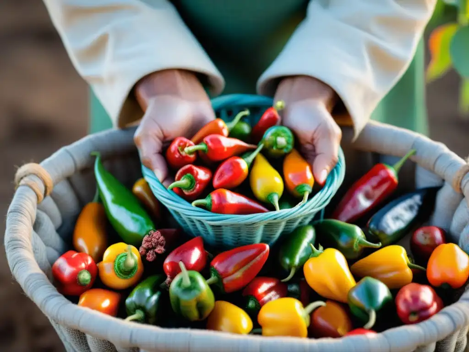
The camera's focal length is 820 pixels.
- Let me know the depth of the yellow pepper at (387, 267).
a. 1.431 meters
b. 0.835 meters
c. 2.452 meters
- b.
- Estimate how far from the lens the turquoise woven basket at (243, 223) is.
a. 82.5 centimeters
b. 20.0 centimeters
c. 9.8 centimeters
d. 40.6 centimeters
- a.
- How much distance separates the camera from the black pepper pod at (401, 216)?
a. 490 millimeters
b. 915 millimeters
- b.
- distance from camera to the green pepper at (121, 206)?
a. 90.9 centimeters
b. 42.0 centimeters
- a.
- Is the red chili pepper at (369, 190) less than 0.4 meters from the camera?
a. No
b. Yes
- a.
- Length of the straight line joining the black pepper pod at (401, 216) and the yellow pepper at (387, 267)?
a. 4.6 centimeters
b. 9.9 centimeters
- b.
